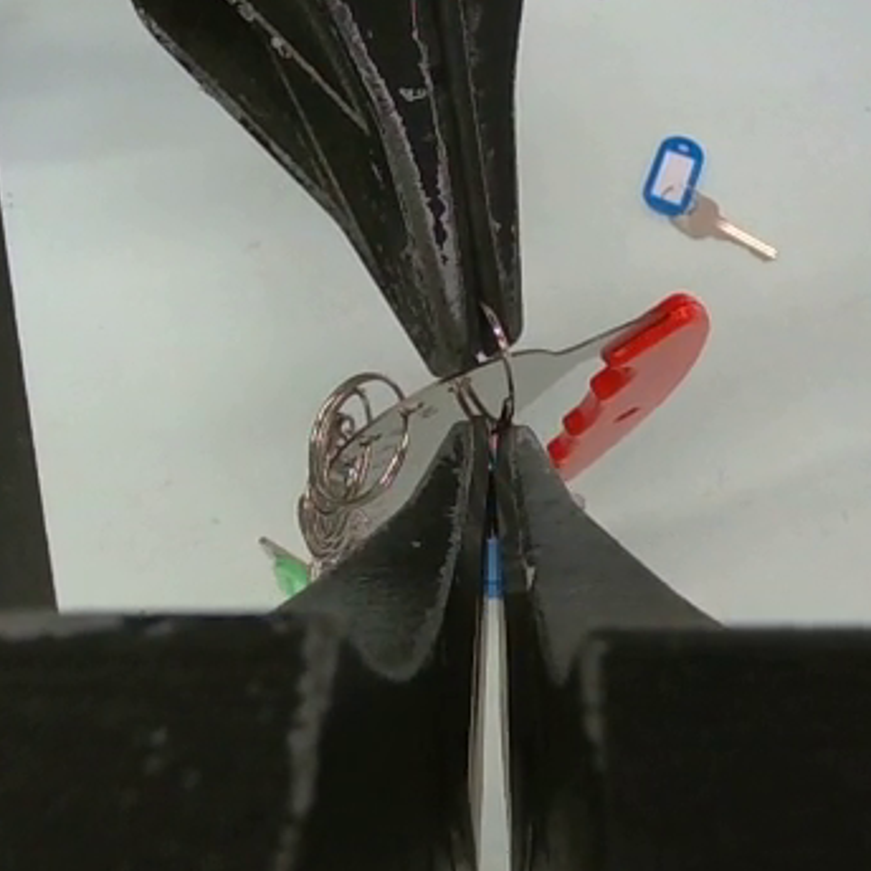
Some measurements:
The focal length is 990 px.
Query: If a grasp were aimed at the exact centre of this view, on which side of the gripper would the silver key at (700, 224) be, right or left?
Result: Right
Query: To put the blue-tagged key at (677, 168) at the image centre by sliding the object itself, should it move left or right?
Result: Left
